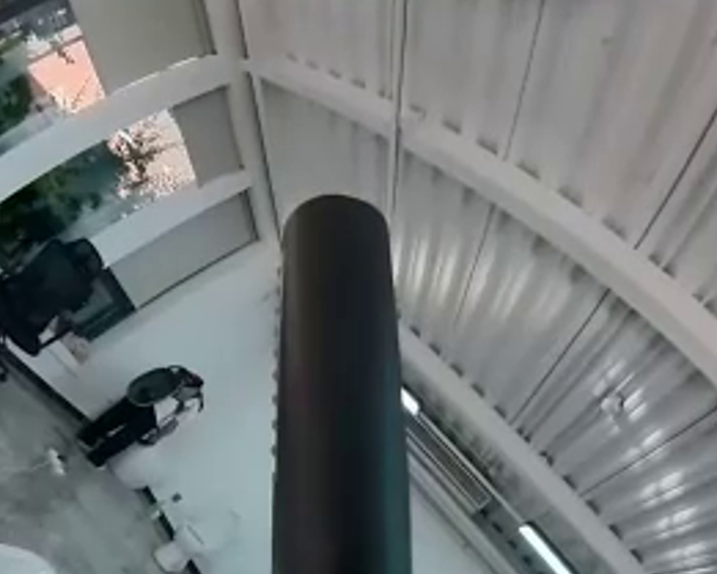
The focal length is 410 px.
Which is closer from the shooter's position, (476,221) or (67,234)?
(476,221)

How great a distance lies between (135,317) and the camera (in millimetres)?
3784

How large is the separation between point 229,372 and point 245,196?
2.093 m

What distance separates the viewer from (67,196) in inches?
112.40

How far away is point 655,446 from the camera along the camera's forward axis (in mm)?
1852

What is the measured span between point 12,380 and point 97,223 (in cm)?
143.0

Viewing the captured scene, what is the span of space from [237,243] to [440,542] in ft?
11.991

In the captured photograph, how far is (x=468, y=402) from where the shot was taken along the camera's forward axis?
300.1cm

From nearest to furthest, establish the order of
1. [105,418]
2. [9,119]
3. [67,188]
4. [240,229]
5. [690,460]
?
[690,460] → [9,119] → [67,188] → [105,418] → [240,229]

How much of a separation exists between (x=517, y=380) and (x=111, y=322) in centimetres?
359.6

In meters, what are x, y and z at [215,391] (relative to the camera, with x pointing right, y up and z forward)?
(-1.700, -1.170, 4.645)

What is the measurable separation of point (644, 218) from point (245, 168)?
3.102 m

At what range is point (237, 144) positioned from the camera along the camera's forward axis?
3.590 meters

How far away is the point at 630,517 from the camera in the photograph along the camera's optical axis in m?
2.124

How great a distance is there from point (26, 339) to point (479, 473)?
3634 mm

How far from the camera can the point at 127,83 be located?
2.758m

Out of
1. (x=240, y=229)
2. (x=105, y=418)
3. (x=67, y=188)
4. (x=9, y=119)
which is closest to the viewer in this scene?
(x=9, y=119)

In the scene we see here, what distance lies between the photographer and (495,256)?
7.834ft

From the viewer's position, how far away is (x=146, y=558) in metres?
2.665

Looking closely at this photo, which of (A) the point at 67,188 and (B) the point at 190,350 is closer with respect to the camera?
(A) the point at 67,188

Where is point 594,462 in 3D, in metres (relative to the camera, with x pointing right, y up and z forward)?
(1.528, -1.012, 2.271)

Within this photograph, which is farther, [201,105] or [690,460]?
[201,105]

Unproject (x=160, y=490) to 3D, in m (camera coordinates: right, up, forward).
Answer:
(-2.191, -2.096, 3.826)
